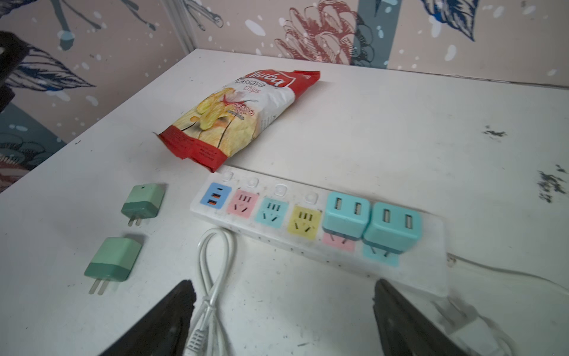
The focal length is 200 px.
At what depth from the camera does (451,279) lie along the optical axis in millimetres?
209

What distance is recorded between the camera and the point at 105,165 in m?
0.390

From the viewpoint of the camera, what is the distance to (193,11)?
0.620 metres

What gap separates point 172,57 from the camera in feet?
2.212

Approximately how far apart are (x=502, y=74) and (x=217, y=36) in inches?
28.68

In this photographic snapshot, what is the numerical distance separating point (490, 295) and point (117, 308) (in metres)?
0.407

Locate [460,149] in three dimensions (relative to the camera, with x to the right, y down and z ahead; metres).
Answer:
(0.266, -0.035, 0.299)

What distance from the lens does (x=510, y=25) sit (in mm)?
350

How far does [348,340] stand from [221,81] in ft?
1.773

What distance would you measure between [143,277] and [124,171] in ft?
0.696

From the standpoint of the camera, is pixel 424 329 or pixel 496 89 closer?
pixel 424 329

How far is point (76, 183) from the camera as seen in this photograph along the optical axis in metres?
0.372

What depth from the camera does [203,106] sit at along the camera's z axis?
0.393 metres

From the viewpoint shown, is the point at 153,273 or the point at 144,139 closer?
the point at 153,273

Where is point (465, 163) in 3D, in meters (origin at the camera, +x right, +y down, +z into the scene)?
(0.261, -0.015, 0.285)

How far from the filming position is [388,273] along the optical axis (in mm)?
194

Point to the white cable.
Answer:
(210,303)

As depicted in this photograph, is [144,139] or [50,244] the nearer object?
[50,244]
